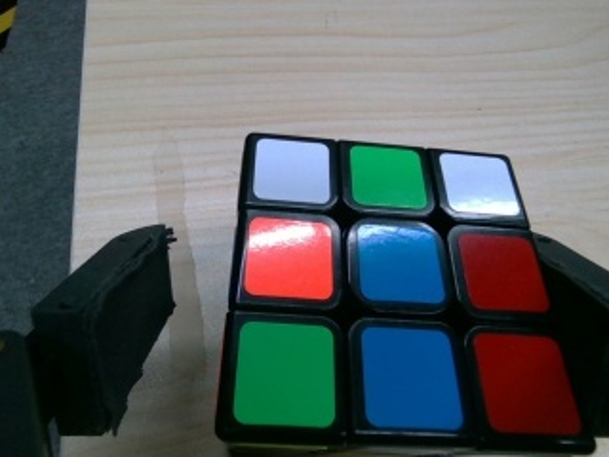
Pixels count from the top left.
Tell me the distance from the viewpoint to the puzzle cube located at (398, 294). Roughly is fine.
63 mm
Tell me the distance from the viewpoint to the surface at (105, 143). Roughly is fine.
147 mm
Tell me the distance from the viewpoint to the surface at (366, 225). Roughly is fine.
68 mm
Tell me the distance from the viewpoint to the surface at (604, 311). Roughly is fine.
60 mm
Tell me the distance from the viewpoint to the surface at (19, 168). Roughly is fine.
860 mm
Tell me the distance from the viewpoint to the surface at (179, 221). Roughly is fine.
136 mm
Judging from the image, how far is the surface at (105, 143) from the puzzle cube located at (398, 294)? Roughly is fine.
127 mm
Is the surface at (46, 214) at less than 350 mm from the camera? (yes/no)
no
